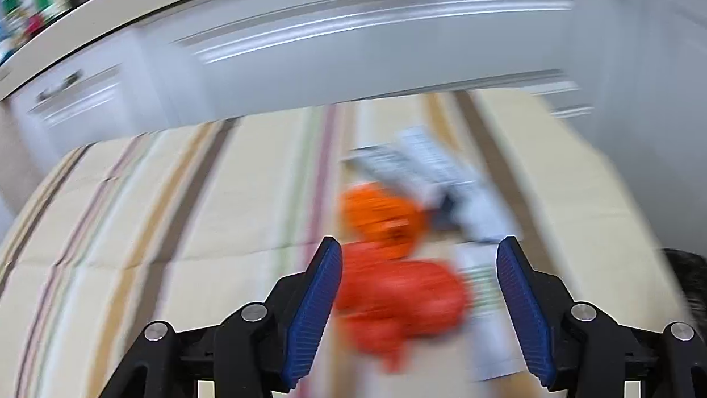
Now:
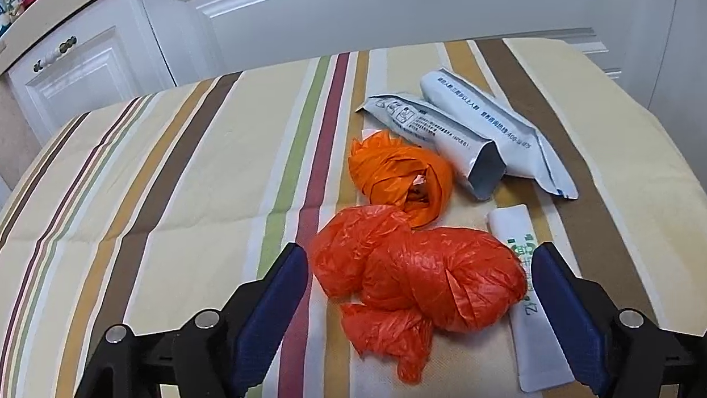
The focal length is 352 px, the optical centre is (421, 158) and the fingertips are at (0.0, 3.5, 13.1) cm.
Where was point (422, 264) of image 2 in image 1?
[403, 285]
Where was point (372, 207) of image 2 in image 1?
[361, 243]
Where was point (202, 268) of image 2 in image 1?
[220, 292]
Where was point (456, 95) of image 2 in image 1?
[428, 151]
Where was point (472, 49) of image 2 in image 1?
[444, 103]
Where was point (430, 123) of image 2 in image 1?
[406, 175]
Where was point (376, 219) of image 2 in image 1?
[366, 253]
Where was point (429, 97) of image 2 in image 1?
[406, 152]
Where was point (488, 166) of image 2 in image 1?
[453, 211]
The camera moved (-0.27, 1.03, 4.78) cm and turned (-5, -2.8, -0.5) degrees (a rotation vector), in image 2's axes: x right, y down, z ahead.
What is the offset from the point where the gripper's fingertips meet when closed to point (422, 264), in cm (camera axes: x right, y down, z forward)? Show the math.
Same point in image 1: (403, 285)
Lens distortion: too large to triangulate
Depth ≈ 11.5 cm
Right of the camera = (x − centre x) × depth / focal length = (422 − 421) × 11.5 / 352 = 0.0 cm
Down from the camera = (y − centre y) × depth / focal length = (264 − 158) × 11.5 / 352 = 3.5 cm
Offset = (right, down, depth) − fingertips = (0.0, 3.5, 11.5) − (0.0, 3.5, 13.1) = (0.0, 0.0, -1.6) cm
Between the fingers? yes
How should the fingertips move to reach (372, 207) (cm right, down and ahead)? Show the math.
Same point in image 1: (361, 243)
Lens distortion: small
Without the rotation = (361, 243) rotated by (5, 2.8, 0.5) degrees = (379, 210)
Shift in x = 379 − 372 = 7 px, too small to triangulate
Depth ≈ 14.3 cm
Right of the camera = (x − centre x) × depth / focal length = (372 − 421) × 14.3 / 352 = -2.0 cm
Down from the camera = (y − centre y) × depth / focal length = (207 − 158) × 14.3 / 352 = 2.0 cm
Offset = (right, down, depth) − fingertips = (-2.0, 2.0, 14.3) − (0.0, 3.5, 13.1) = (-2.0, -1.5, 1.2) cm
Between the fingers? no
